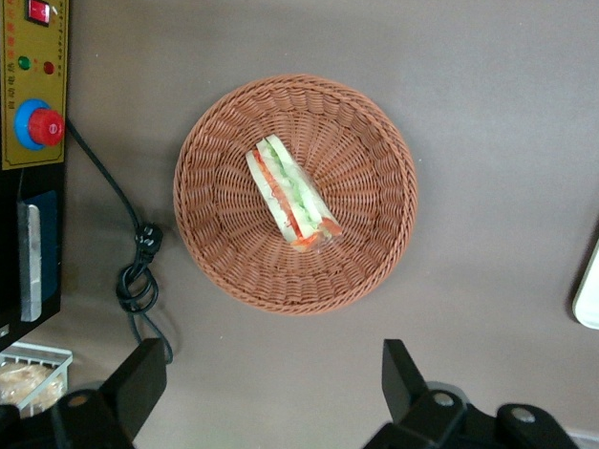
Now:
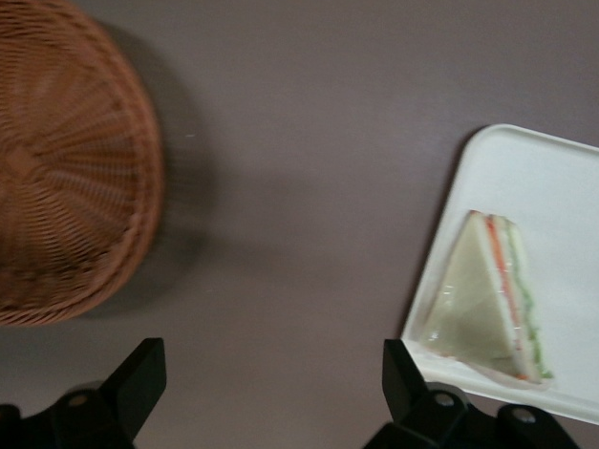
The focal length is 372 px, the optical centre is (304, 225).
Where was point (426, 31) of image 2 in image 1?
out of view
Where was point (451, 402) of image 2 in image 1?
on the gripper
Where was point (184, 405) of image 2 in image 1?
hidden
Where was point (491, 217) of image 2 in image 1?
out of view
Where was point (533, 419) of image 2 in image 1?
on the gripper
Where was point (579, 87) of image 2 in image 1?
out of view
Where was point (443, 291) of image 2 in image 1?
out of view
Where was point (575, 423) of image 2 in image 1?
out of view
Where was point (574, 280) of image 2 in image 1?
out of view
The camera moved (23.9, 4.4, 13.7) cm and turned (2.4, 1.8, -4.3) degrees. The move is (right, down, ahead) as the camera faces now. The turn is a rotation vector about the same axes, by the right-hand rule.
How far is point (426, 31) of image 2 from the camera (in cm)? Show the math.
In image 1: out of view, so can't triangulate
Depth ≈ 32.5 cm
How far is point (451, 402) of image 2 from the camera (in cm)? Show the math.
In image 1: it moves with the camera, so can't triangulate
Depth ≈ 10.1 cm
